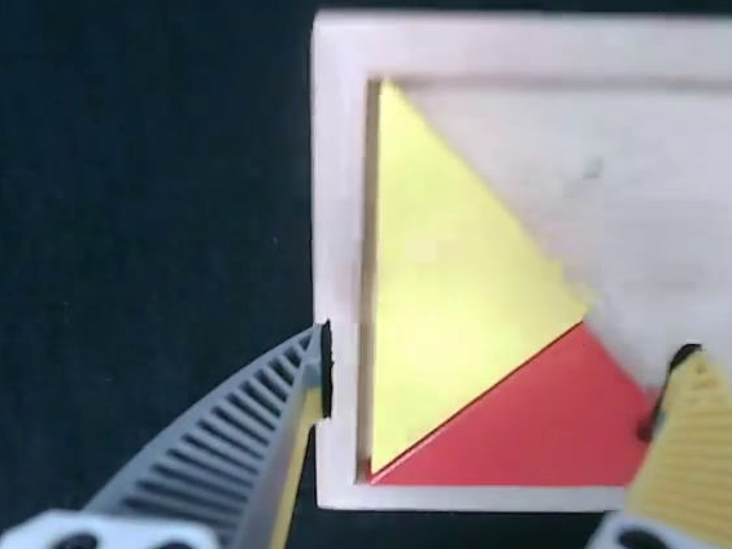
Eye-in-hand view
For my depth test, please say which of the spot at pixel (168,447) and the spot at pixel (667,253) is the farther object.
The spot at pixel (667,253).
Can you tell how far the spot at pixel (155,205) is from the camera?
About 12.6 centimetres.
depth of the spot at pixel (175,401)
About 15.0 centimetres.
Estimate the real-world distance between the spot at pixel (155,205) and the spot at pixel (175,401).
About 5.2 centimetres.
Is the spot at pixel (319,491) farther from the camera than the spot at pixel (356,157), or is it the other way around?
The spot at pixel (319,491).
How far is the spot at pixel (287,223) from where the picture was taken?
About 12.8 centimetres.
How much is the distance from the spot at pixel (667,253) to the spot at pixel (356,157)?
About 7.1 centimetres.
